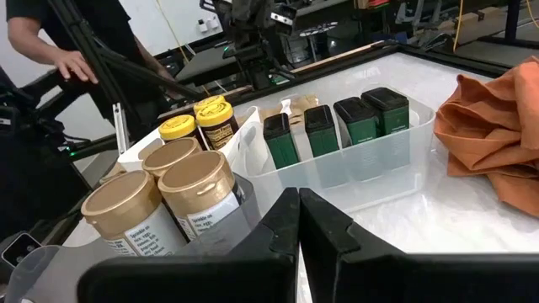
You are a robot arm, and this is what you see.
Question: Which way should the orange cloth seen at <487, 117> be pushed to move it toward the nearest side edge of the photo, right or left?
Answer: right

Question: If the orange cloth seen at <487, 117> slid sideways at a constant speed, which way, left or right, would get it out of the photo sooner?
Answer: right

